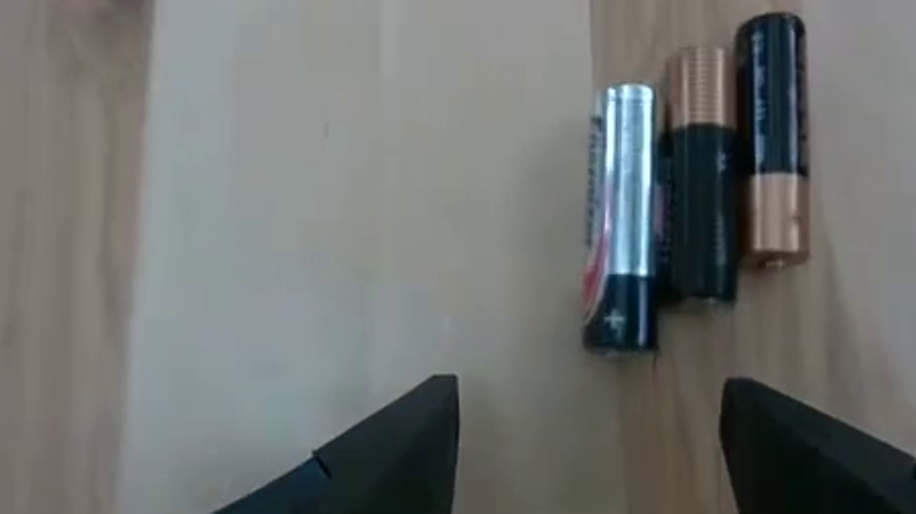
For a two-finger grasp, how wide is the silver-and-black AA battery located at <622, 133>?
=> Looks like 1.2 centimetres.
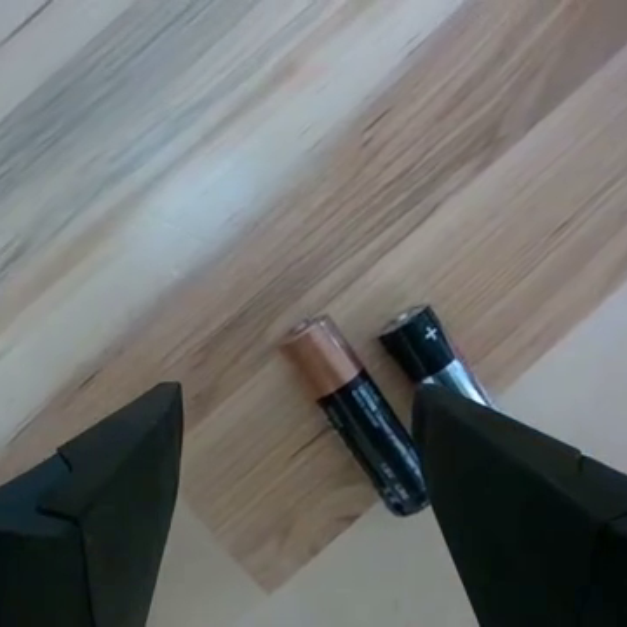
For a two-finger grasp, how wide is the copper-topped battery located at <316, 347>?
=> Looks like 1.3 centimetres.
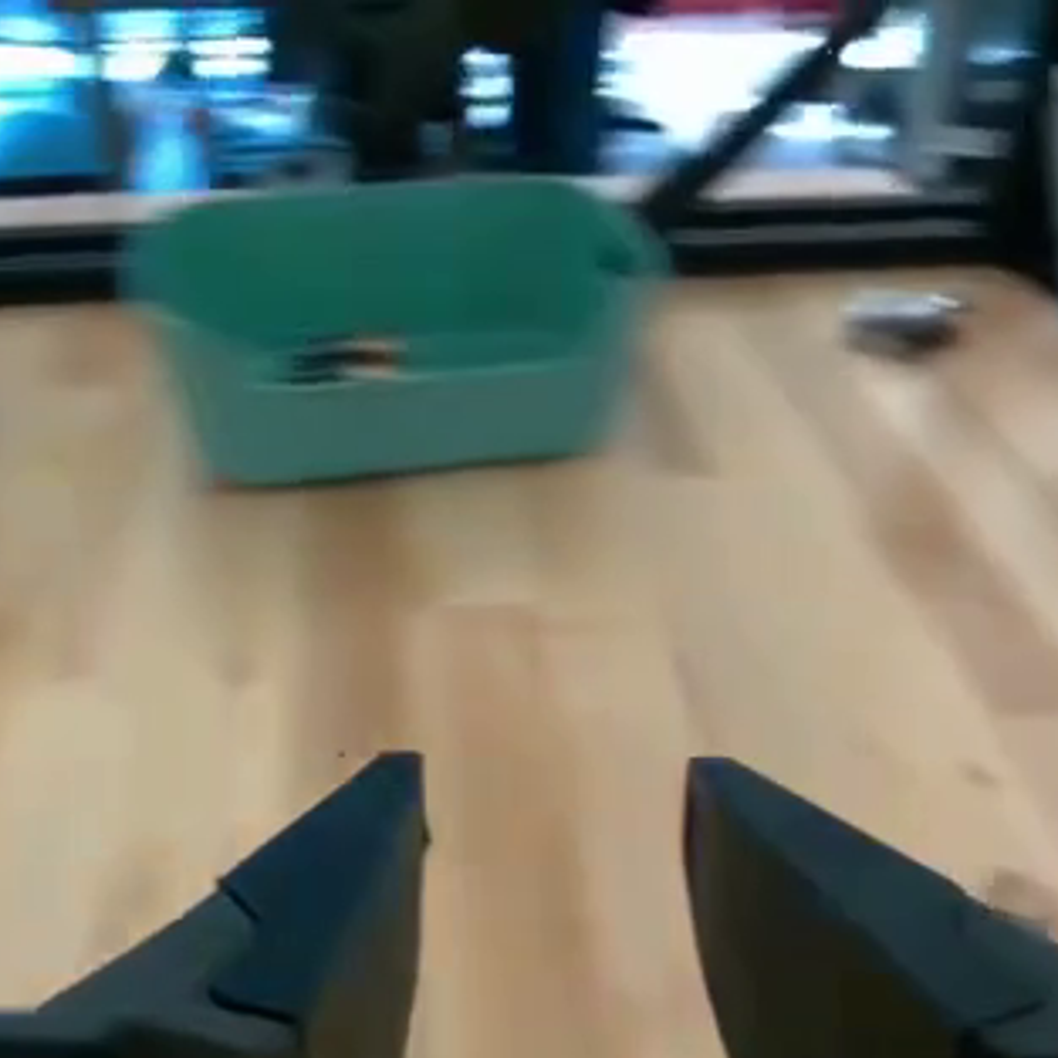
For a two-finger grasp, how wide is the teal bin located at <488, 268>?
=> Looks like 18.8 centimetres.
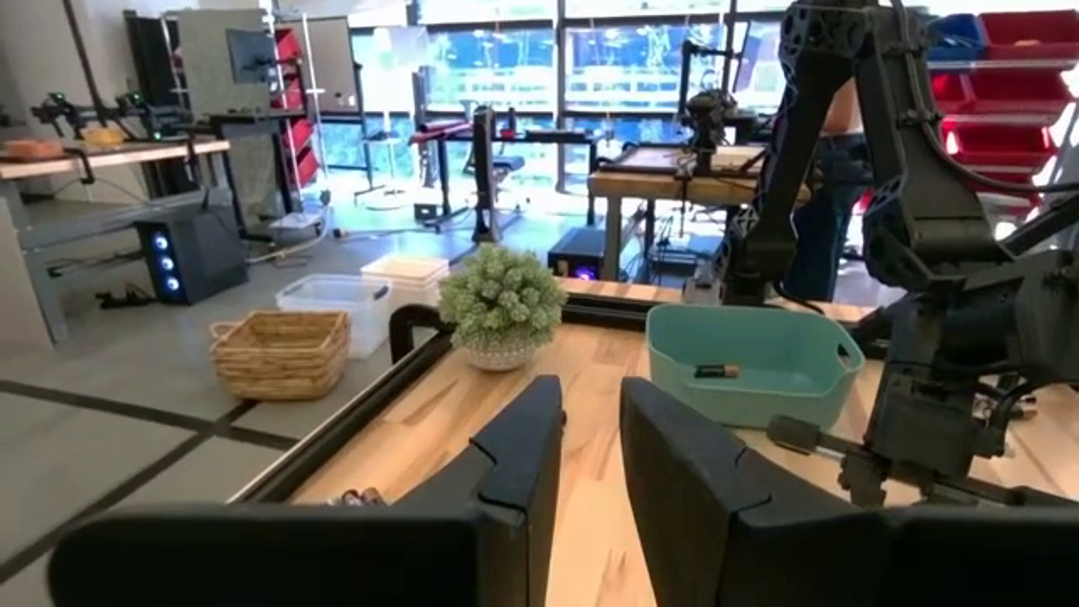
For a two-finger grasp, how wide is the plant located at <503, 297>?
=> Looks like 14.1 centimetres.
